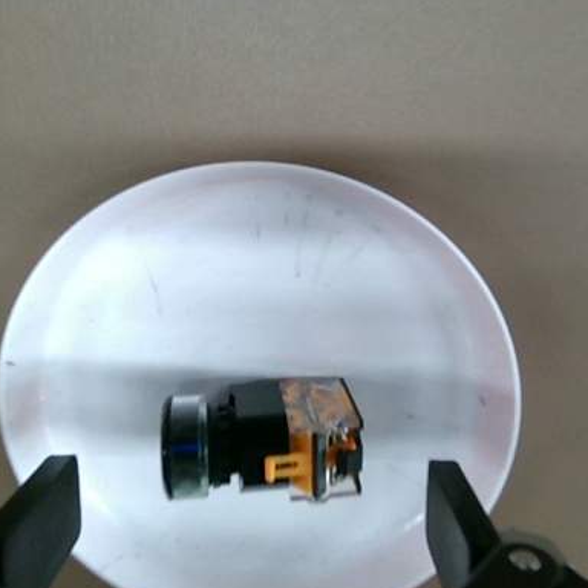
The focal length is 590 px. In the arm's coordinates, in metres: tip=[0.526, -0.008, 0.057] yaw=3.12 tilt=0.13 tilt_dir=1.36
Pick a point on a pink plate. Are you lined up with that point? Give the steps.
Pink plate: pixel (264, 302)
Where the gripper would land: (267, 409)
Error right in the image ≈ -0.002 m
Error up in the image ≈ 0.031 m
Image right, in the arm's axes = (cos(yaw), sin(yaw)) = (cos(3.12), sin(3.12)) = (-1.000, 0.022)
Image up, in the arm's axes = (-sin(yaw), cos(yaw)) = (-0.022, -1.000)
Move = error right · image right + error up · image up = -0.002 · (-1.000, 0.022) + 0.031 · (-0.022, -1.000) = (0.001, -0.031) m
Target = tip + move = (0.526, -0.008) + (0.001, -0.031) = (0.527, -0.039) m
Distance to move = √(0.001² + (-0.031)²) = 0.031 m
Lined up (within 0.02 m)? 0.031 ≥ 0.02, so no
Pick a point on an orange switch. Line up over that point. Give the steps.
Orange switch: pixel (262, 443)
Where the gripper would land: (267, 409)
Error right in the image ≈ -0.001 m
Error up in the image ≈ -0.008 m
Image right, in the arm's axes = (cos(yaw), sin(yaw)) = (cos(3.12), sin(3.12)) = (-1.000, 0.022)
Image up, in the arm's axes = (-sin(yaw), cos(yaw)) = (-0.022, -1.000)
Move = error right · image right + error up · image up = -0.001 · (-1.000, 0.022) + (-0.008) · (-0.022, -1.000) = (0.001, 0.008) m
Target = tip + move = (0.526, -0.008) + (0.001, 0.008) = (0.527, 0.000) m
Distance to move = √(0.001² + 0.008²) = 0.008 m
Lined up to begin with (within 0.02 m)? 0.008 < 0.02, so yes
